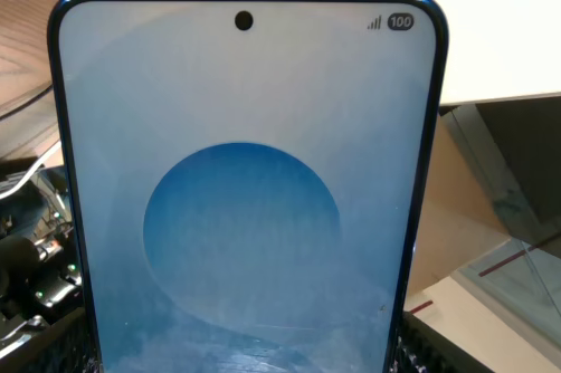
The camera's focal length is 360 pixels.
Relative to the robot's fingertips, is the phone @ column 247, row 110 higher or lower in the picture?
higher
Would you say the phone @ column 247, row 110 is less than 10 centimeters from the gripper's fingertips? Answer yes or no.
yes
